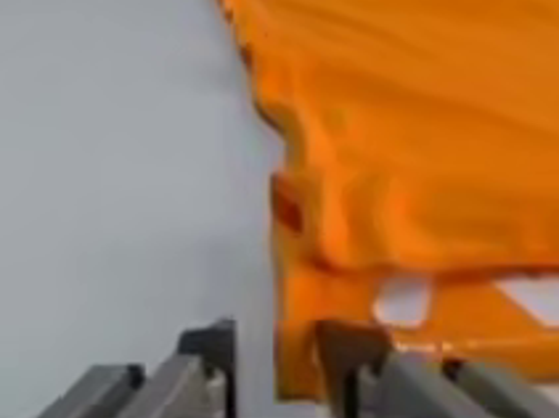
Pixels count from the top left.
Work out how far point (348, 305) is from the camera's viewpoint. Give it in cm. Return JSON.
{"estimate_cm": 25.2}

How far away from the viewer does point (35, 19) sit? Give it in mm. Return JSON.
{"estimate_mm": 400}

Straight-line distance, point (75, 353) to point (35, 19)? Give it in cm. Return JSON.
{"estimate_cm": 22.1}

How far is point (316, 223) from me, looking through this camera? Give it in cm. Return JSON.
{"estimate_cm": 27.1}

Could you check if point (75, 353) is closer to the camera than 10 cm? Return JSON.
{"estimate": false}

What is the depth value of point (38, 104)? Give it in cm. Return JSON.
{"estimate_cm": 33.4}

